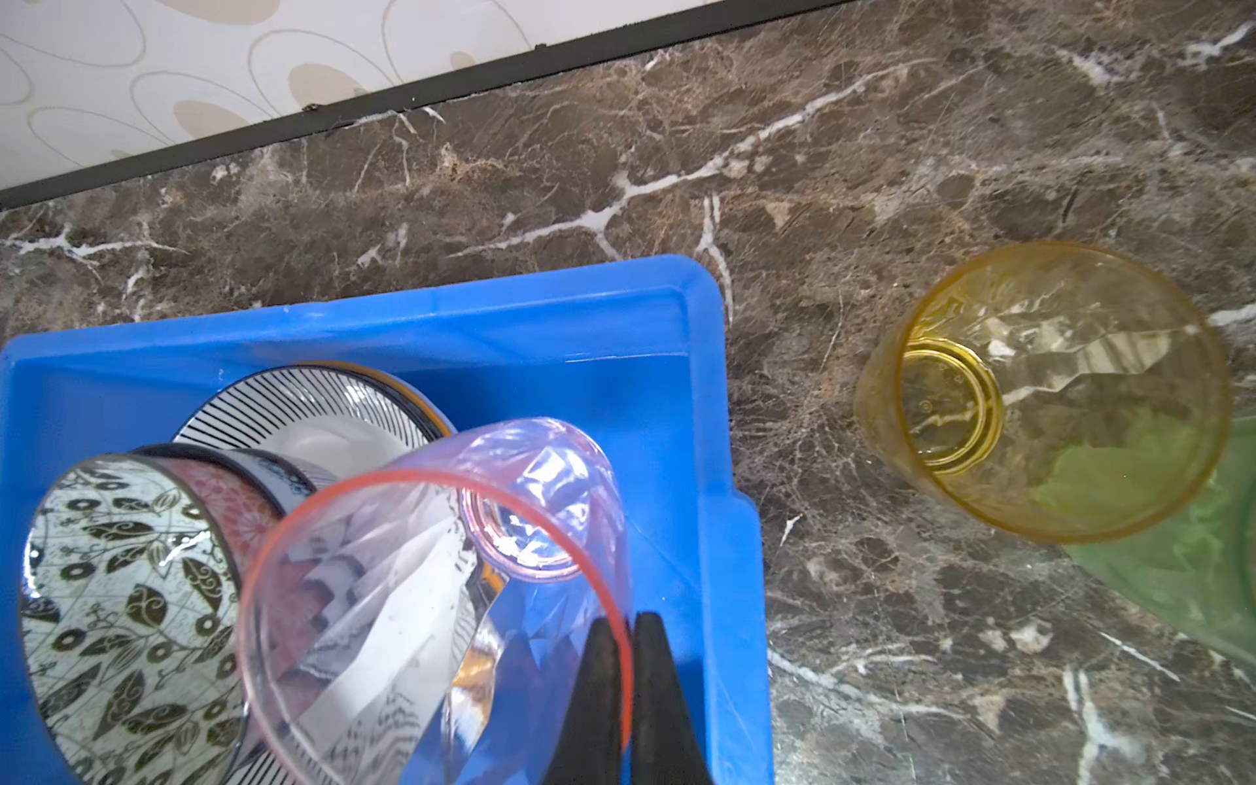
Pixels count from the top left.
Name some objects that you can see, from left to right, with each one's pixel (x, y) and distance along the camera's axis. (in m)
striped white plate: [347, 423]; 0.236 m
blue plastic bin: [630, 354]; 0.243 m

